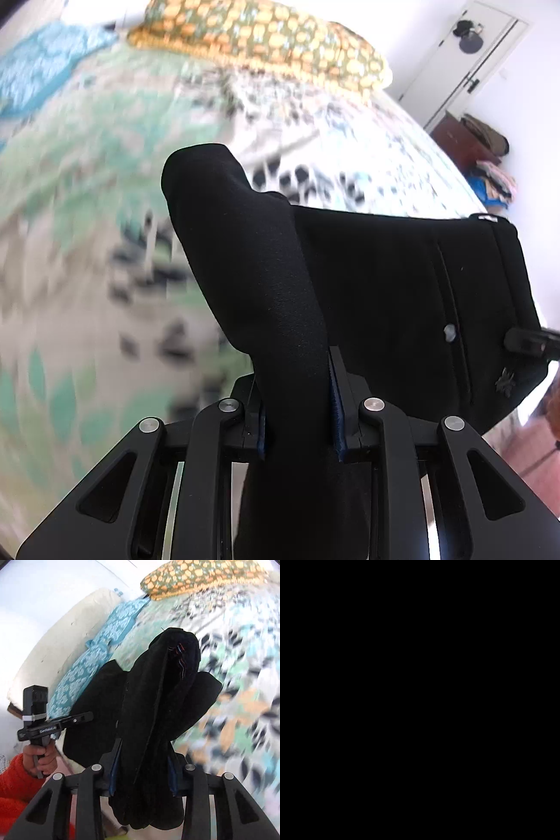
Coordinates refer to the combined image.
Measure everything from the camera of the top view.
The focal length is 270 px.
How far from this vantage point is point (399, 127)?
0.807 m

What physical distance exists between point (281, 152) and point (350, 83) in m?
0.645

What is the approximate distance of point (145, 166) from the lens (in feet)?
1.105

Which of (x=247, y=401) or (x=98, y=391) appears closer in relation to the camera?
(x=247, y=401)

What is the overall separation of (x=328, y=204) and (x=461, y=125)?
73.56 inches

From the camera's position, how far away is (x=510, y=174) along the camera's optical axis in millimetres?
1395

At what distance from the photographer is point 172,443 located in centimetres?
6.3

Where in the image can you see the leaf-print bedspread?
[66, 258]

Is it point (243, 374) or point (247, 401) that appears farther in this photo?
point (243, 374)

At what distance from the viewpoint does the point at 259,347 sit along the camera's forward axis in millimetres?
91

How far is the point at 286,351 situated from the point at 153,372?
18.1 cm

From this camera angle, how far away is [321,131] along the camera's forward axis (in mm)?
549

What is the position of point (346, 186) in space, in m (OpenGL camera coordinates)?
(0.120, 0.173, -0.459)

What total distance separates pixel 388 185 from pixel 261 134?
0.956 ft

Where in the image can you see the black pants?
[370,276]

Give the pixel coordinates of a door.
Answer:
[462,61]

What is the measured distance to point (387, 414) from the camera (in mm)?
67

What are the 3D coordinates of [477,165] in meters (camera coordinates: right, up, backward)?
(1.454, 0.875, -1.438)

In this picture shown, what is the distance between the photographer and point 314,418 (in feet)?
0.271

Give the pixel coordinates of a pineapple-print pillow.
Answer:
[258,38]

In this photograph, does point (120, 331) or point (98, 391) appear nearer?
point (98, 391)
